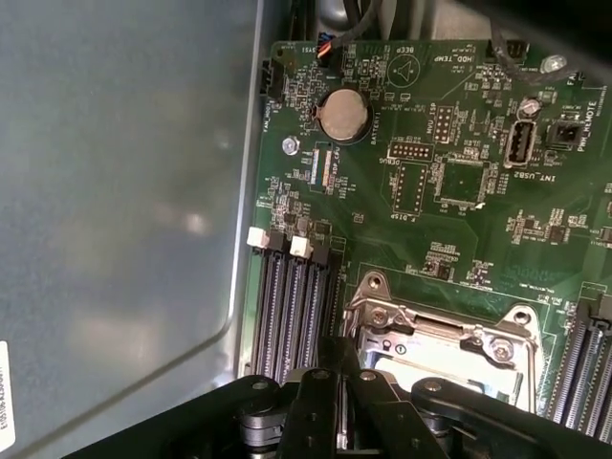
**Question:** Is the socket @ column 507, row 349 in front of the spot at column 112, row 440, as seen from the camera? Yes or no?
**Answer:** No

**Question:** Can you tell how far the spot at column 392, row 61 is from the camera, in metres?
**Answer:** Approximately 0.145 metres

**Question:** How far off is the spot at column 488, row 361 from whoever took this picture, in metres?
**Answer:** Approximately 0.137 metres

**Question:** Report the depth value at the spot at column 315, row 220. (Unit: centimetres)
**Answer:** Approximately 16.6 centimetres

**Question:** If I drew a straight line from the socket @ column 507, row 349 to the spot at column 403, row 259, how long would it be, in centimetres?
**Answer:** Approximately 4.9 centimetres

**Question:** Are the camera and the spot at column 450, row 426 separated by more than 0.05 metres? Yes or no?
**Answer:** Yes

